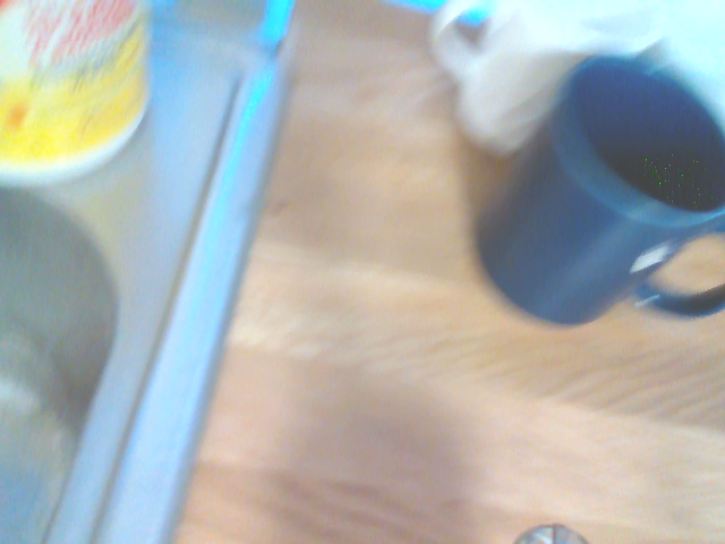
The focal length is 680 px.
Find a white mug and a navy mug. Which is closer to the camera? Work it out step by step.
White mug: at (510, 74), depth: about 34.0 cm
Navy mug: at (620, 220), depth: about 26.1 cm
Compare the depths: 26.1 < 34.0
Closer: navy mug
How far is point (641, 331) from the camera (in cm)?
33.7
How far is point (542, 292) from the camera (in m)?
0.311
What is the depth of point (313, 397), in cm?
28.2
